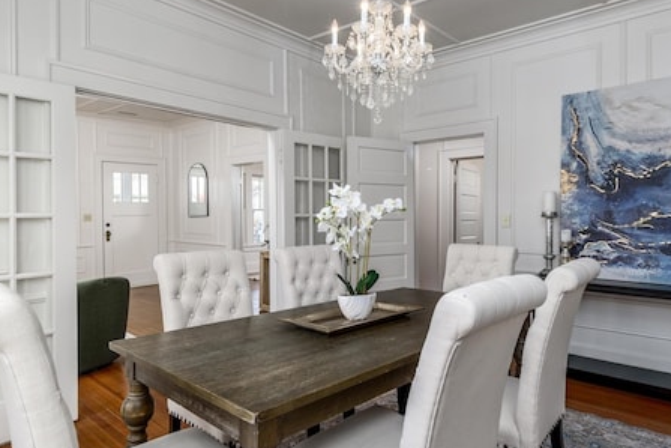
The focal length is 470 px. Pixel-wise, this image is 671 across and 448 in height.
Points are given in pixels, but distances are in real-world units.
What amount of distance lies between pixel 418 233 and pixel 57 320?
4.95 meters

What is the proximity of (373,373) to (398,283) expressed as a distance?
127 inches

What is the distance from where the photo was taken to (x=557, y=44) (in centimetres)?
383

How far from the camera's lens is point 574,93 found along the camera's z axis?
370 cm

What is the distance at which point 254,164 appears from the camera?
7791 mm

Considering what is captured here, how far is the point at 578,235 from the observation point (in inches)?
141

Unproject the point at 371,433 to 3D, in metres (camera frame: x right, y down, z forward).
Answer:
(0.12, 0.69, 1.50)

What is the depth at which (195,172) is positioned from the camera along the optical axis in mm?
7830

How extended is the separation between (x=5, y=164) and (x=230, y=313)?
1494 mm

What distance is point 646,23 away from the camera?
3.42 meters

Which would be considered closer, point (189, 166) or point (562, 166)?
point (562, 166)

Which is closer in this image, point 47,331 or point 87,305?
point 47,331

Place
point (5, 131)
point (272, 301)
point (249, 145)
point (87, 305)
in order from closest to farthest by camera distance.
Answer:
point (5, 131), point (87, 305), point (272, 301), point (249, 145)

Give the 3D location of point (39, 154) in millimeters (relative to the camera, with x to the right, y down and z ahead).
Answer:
(-1664, -387, 2708)

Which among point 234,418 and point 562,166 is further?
point 562,166

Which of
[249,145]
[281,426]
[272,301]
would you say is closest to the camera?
[281,426]

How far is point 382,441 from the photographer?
1.45 m

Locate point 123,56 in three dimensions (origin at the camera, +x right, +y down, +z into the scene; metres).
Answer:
(-1.35, -1.07, 3.10)

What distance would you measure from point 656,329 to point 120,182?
24.0 feet

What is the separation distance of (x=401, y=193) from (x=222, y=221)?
3.70m

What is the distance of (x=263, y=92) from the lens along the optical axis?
13.0 feet

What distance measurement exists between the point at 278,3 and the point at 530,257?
2858mm

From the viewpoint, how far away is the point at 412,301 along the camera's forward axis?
8.36 feet
